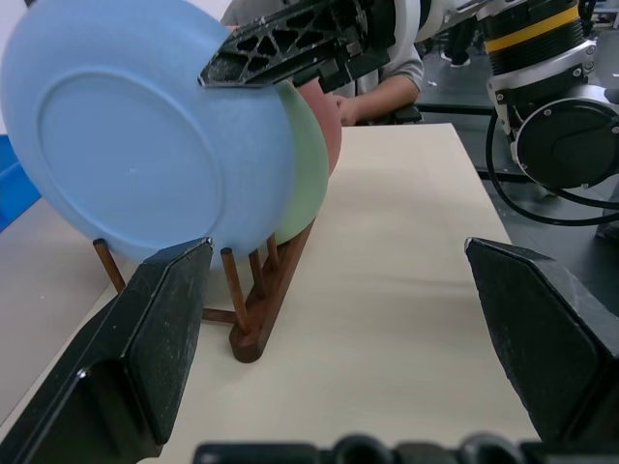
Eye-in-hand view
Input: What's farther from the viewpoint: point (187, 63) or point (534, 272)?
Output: point (187, 63)
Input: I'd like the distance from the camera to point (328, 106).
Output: about 32.9 cm
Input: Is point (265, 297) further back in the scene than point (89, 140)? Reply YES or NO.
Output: YES
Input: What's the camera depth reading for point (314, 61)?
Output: about 18.1 cm
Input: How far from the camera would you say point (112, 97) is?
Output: about 18.7 cm
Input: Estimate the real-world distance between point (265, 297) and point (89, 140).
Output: about 16.1 cm
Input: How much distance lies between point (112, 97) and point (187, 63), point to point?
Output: about 4.4 cm
